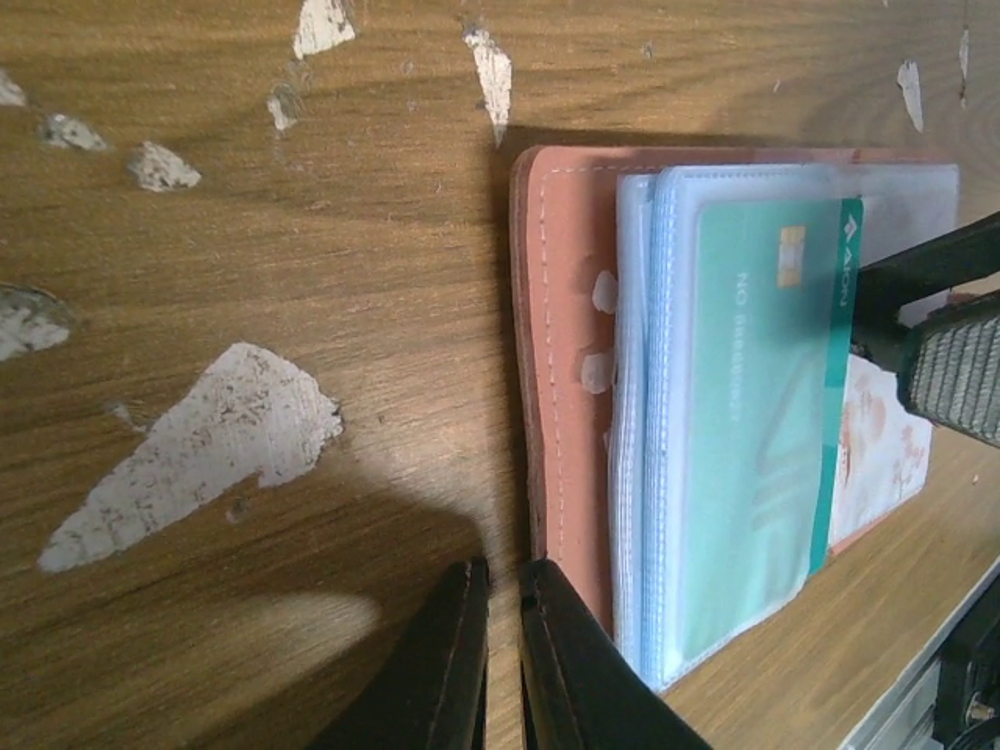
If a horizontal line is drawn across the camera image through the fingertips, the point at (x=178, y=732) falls below it.
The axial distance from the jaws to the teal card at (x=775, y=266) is 36 mm.
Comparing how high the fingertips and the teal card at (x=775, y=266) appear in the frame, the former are lower.
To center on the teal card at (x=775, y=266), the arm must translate right.
